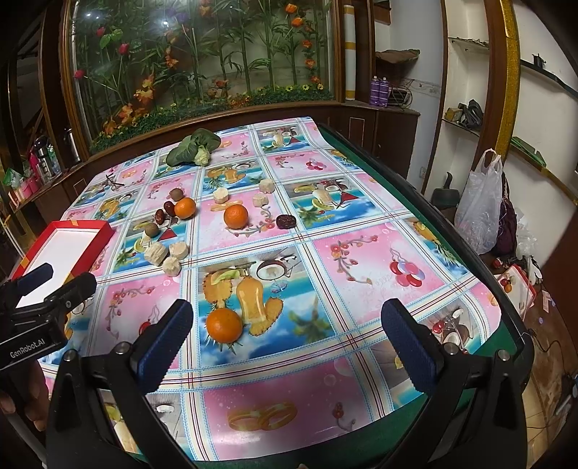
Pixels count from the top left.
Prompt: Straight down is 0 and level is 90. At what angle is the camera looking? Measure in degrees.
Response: 50

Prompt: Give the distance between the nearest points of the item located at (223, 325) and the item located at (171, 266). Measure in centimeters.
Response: 9

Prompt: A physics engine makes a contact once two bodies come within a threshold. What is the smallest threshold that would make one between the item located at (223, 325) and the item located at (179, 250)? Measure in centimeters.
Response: 11

